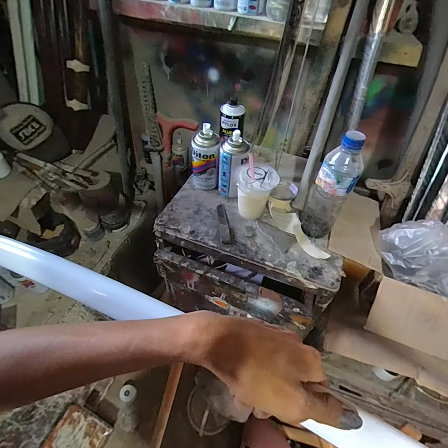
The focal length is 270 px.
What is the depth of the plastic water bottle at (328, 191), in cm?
51.3
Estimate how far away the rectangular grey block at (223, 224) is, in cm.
59.7
